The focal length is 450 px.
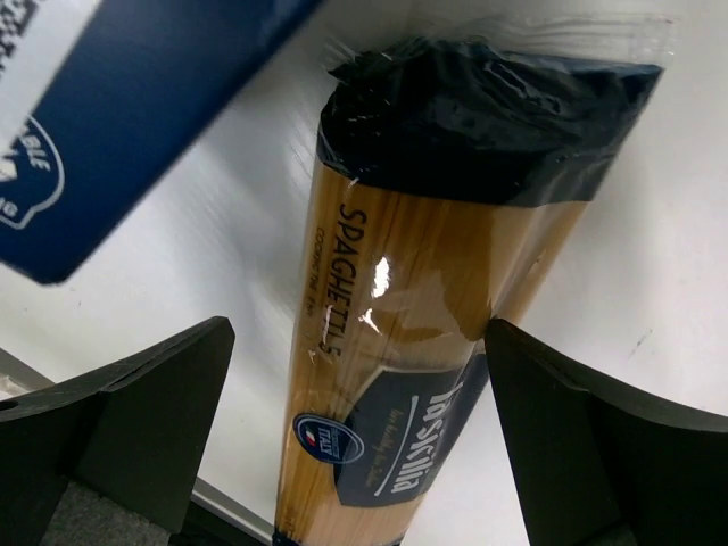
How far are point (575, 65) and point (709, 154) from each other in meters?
0.051

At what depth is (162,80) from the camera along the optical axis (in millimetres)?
45

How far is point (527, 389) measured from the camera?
4.28 inches

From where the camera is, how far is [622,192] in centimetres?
13.1

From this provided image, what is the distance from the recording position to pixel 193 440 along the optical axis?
0.394ft

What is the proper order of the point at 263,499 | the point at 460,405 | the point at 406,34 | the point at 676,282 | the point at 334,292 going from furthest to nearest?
the point at 263,499 → the point at 460,405 → the point at 676,282 → the point at 334,292 → the point at 406,34

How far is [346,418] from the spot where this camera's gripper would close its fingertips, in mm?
39

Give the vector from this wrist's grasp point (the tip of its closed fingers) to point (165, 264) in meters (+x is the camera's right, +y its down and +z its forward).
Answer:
(-0.068, -0.021, 0.008)

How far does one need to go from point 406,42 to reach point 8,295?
0.576 feet

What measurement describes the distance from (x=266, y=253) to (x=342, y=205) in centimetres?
4.9

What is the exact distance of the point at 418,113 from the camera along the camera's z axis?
0.098 metres

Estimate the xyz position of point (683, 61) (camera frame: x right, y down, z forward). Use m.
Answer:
(0.076, -0.051, 0.108)

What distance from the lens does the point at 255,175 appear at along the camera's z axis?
0.438 ft

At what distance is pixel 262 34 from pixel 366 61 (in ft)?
0.222

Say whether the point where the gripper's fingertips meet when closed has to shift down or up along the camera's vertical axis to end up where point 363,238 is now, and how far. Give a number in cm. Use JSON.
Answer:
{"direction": "up", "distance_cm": 2.7}

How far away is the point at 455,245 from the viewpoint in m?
0.116

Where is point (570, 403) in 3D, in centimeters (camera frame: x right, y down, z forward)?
(3.7, 2.5, 8.5)

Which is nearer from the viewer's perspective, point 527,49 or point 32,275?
point 32,275

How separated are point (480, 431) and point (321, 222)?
146 millimetres

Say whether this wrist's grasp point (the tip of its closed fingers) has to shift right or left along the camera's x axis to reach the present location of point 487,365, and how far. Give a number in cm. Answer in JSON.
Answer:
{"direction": "right", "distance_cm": 4.8}

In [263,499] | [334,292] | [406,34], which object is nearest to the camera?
[406,34]

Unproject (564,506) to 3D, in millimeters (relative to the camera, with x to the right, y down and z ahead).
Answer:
(38, 47, 87)

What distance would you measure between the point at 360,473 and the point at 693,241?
15.1 cm

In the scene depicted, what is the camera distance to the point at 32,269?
0.202 ft

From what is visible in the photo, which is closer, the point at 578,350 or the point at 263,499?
the point at 578,350

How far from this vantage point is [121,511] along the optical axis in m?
0.087

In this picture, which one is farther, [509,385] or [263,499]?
[263,499]
